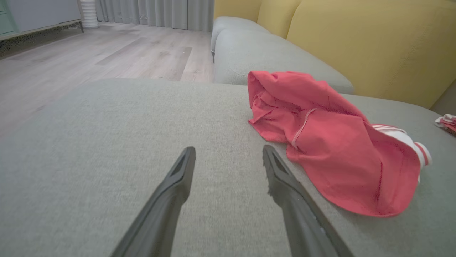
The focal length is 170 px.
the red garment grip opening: 0.095 metres
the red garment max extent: 0.248 metres
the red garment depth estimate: 0.180 metres
